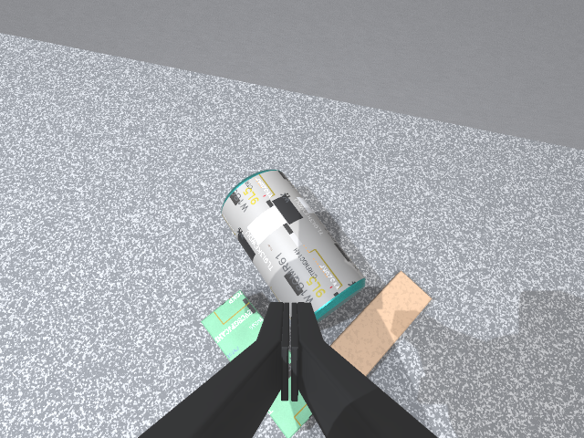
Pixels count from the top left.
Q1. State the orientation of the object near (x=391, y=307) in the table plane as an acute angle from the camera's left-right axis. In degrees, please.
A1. 44 deg

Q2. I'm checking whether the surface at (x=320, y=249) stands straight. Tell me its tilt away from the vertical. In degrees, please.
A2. 72 deg

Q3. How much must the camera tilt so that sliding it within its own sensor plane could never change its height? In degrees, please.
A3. 24 deg

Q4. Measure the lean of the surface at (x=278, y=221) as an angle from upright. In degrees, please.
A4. 84 deg

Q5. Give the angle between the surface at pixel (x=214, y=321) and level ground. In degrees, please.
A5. 0 deg

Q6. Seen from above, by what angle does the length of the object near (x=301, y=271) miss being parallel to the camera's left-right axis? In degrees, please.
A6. 55 deg

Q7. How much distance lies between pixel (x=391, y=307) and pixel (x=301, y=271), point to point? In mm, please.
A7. 93 millimeters

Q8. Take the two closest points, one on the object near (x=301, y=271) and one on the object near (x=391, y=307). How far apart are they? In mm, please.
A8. 14 millimeters

